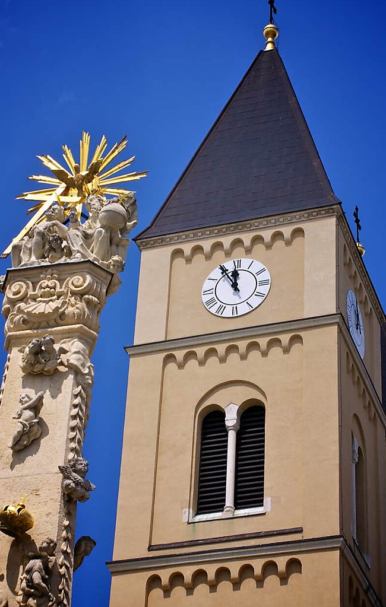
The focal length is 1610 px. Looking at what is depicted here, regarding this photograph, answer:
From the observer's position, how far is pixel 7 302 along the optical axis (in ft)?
50.6

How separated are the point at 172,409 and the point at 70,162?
1814 centimetres

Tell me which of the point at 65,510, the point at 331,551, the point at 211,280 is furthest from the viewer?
the point at 211,280

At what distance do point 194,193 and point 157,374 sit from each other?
532 cm

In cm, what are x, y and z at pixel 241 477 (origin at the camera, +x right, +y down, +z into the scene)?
(99, 357, 3280)

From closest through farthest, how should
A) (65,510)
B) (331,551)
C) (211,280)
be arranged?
(65,510)
(331,551)
(211,280)

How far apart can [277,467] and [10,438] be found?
18.3 m

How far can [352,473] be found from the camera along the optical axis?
3358cm

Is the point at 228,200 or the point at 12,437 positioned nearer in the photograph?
the point at 12,437

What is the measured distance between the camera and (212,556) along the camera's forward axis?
104 feet

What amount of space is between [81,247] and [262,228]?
68.9ft

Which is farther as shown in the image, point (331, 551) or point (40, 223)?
point (331, 551)

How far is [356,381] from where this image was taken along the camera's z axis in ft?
117

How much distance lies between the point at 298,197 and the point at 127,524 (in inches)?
346

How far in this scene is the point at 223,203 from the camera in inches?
1485

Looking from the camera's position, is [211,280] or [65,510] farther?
[211,280]

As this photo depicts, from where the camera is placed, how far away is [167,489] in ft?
109

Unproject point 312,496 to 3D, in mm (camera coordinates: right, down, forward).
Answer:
(2343, 3798, 31614)

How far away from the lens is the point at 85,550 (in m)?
14.2

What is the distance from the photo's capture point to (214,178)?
126 ft

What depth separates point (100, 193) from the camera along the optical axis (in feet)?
54.2

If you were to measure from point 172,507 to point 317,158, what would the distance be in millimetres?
9632

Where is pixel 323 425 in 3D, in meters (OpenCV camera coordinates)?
(2.65, 2.47, 32.64)
